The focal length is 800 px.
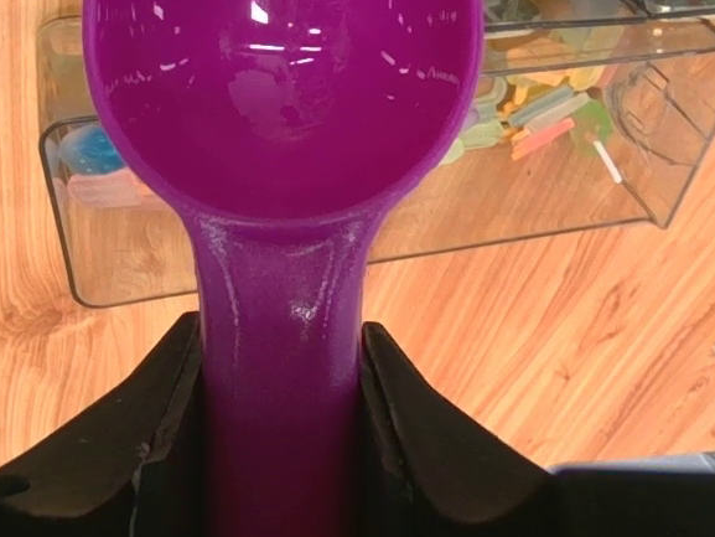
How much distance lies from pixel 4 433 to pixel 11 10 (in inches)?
8.87

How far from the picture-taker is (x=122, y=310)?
356mm

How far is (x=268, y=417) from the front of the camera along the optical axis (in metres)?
0.103

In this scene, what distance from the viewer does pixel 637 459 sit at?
636mm

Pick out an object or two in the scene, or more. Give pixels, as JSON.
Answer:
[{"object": "small clear box", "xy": [643, 144]}]

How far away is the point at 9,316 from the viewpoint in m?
0.334

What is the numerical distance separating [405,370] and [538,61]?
0.776ft

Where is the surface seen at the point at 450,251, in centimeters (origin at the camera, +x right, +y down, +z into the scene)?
(4.4, -0.9, 39.5)

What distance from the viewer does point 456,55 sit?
0.320ft

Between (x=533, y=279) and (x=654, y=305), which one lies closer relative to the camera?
(x=533, y=279)

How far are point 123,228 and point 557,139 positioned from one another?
19.5 cm

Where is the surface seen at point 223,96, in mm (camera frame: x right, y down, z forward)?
(-16, -21, 94)

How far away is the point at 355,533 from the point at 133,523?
2.04 inches

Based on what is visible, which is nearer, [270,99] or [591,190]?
[270,99]

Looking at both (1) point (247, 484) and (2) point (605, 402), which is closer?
(1) point (247, 484)

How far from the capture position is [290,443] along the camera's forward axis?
0.103m

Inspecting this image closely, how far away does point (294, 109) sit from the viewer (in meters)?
0.095

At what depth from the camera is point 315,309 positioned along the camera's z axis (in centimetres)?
10.1
